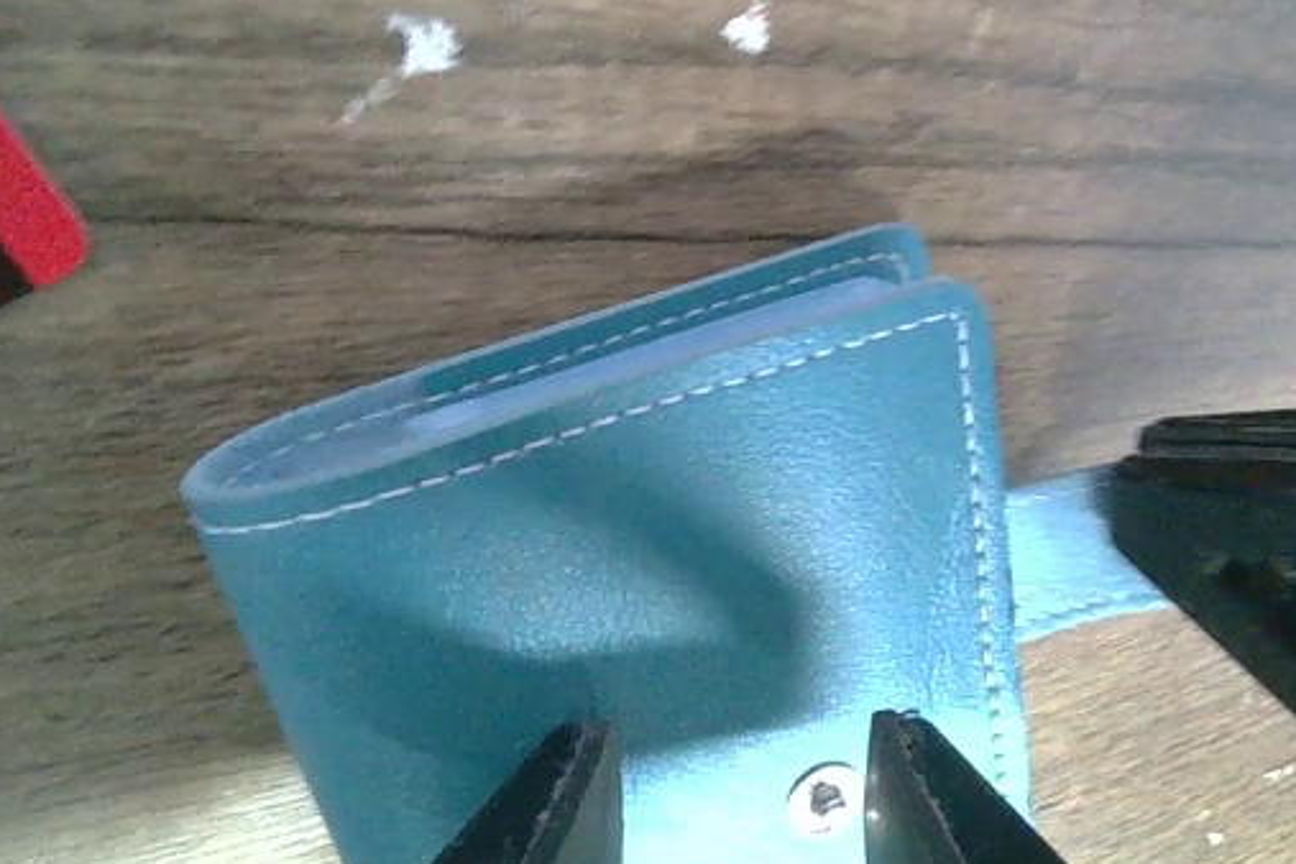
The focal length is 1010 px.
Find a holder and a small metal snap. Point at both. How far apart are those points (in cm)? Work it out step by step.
Holder: at (624, 538), depth: about 8.9 cm
Small metal snap: at (819, 798), depth: about 10.7 cm
Offset in the image plane: about 3.5 cm
Depth offset = 10.7 - 8.9 = 1.8 cm
Total distance = sqrt(offset in the image plane^2 + depth offset^2) = sqrt(3.5^2 + 1.8^2) = 3.9 cm
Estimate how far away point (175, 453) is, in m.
0.088
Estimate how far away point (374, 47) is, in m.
0.087
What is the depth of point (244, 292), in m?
0.087
